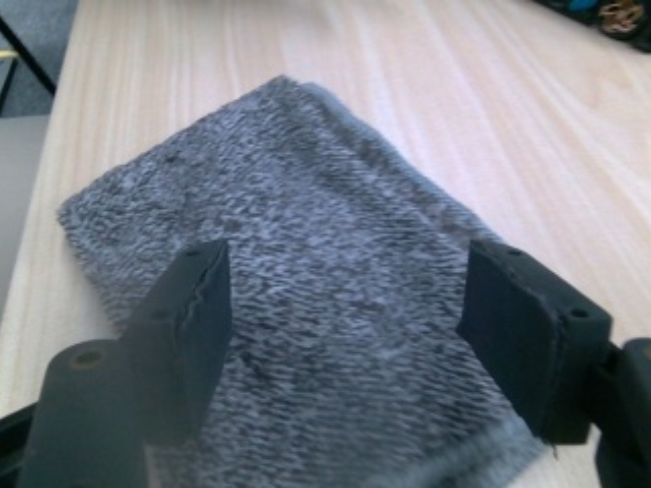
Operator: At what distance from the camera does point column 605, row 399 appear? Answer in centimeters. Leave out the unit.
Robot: 6.4
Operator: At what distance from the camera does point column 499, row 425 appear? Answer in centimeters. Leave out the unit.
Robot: 9.7
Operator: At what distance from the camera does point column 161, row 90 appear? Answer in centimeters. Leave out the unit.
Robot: 20.7
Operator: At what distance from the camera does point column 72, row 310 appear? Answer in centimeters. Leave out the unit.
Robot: 14.7
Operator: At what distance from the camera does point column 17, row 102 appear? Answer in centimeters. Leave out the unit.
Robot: 119.7
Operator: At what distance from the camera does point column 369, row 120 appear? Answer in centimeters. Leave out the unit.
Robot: 19.3
